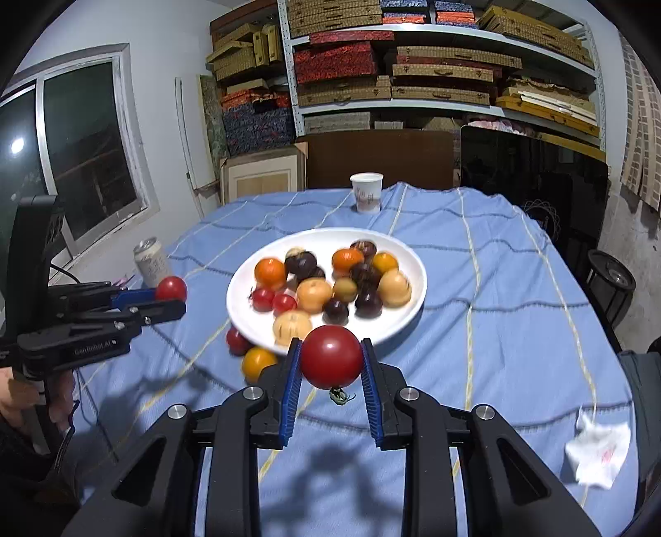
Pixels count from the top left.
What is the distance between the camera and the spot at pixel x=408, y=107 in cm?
around 107.8 cm

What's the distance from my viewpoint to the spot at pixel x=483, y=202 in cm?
around 55.5 cm

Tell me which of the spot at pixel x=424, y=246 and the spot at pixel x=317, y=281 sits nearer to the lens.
the spot at pixel x=317, y=281

